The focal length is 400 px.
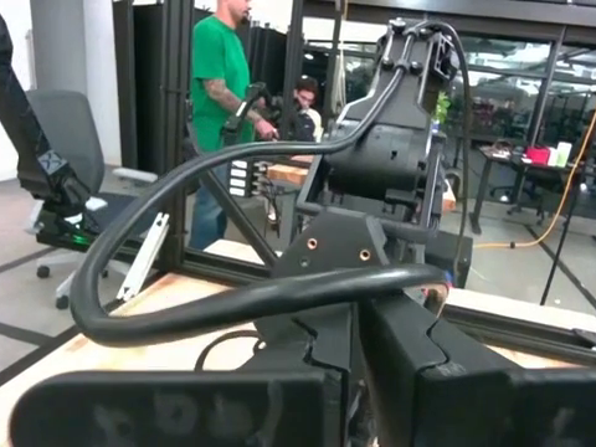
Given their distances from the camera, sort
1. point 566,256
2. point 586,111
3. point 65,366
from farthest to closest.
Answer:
point 586,111, point 566,256, point 65,366

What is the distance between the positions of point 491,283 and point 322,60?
224.5cm

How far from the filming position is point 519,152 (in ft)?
10.94

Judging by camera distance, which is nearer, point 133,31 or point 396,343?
point 396,343

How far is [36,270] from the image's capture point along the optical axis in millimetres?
2338

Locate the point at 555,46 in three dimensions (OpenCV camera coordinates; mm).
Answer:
(2378, -1634, 3530)

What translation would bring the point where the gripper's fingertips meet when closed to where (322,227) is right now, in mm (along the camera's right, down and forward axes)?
(-7, -16, 73)

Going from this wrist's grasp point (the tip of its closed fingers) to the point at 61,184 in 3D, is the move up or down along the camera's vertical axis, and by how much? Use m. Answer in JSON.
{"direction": "up", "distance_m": 0.088}

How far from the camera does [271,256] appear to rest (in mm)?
670

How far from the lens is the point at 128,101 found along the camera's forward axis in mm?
3644

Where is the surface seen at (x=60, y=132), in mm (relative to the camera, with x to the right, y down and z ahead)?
(-842, -325, 1479)

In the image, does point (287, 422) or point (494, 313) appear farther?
point (494, 313)

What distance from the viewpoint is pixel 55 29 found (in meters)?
3.80

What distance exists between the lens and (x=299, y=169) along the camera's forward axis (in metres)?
1.70

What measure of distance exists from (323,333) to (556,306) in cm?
282.3

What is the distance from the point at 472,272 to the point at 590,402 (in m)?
2.94

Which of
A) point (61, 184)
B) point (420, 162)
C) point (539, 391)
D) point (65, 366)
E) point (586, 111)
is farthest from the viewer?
point (586, 111)

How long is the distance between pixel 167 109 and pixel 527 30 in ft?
13.17

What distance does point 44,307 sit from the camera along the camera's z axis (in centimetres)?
203.5

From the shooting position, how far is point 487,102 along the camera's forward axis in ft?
12.71

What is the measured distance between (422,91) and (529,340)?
1.603 feet

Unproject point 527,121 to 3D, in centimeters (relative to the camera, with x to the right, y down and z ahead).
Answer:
(225.9, -101.1, 381.0)

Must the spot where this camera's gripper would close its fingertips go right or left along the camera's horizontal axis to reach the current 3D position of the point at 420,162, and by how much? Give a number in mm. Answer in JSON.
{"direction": "right", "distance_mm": 54}

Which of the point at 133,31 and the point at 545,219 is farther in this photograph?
the point at 545,219

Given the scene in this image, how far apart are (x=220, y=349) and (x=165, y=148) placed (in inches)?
12.85

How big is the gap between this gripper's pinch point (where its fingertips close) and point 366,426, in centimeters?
12.4

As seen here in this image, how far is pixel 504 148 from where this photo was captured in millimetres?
3501
